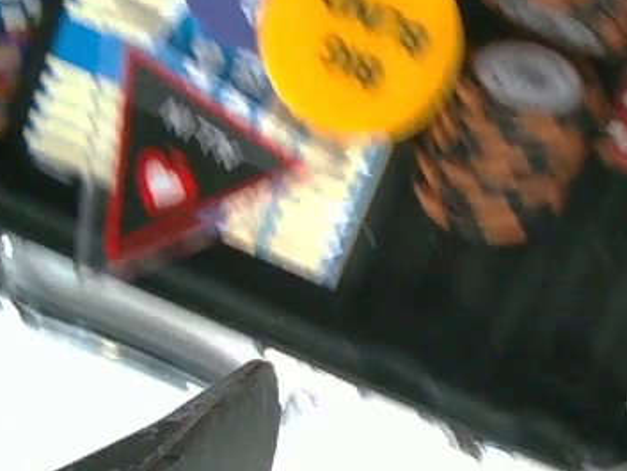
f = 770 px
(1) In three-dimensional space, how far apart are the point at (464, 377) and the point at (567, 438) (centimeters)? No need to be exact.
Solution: Looks like 3 centimeters.
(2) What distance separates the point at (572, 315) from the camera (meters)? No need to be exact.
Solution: I'd say 0.20 meters.
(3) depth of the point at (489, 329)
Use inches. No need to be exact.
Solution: Close to 8 inches.
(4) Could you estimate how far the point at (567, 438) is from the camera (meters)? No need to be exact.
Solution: 0.19 meters, roughly.
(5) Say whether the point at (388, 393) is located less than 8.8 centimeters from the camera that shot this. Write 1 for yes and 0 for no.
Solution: 0
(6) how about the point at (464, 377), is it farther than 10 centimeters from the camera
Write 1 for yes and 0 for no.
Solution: 1
